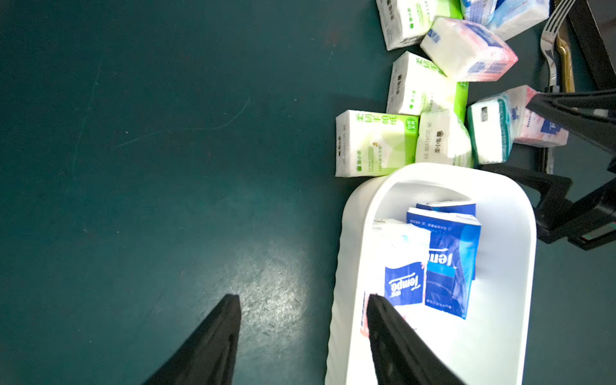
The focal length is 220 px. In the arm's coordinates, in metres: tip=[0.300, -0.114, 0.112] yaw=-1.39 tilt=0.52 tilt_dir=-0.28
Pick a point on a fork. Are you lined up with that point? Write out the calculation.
Fork: at (550, 43)
Where the gripper would land: (277, 247)
Offset right in the picture ~ 0.336 m
Offset up in the picture ~ 0.216 m
Picture right, in the arm's axes = (cos(yaw), sin(yaw)) = (cos(-1.39), sin(-1.39)) = (0.180, -0.984)
Picture up, in the arm's axes = (-sin(yaw), cos(yaw)) = (0.984, 0.180)
Move = offset right * picture right + offset up * picture up = 0.336 * (0.180, -0.984) + 0.216 * (0.984, 0.180) = (0.273, -0.292) m
Goal = tip + move = (0.300, -0.114) + (0.273, -0.292) = (0.573, -0.406) m
Distance to move = sqrt(0.273**2 + (-0.292)**2) = 0.400 m
Lined up (within 0.02 m)? 0.400 >= 0.02, so no
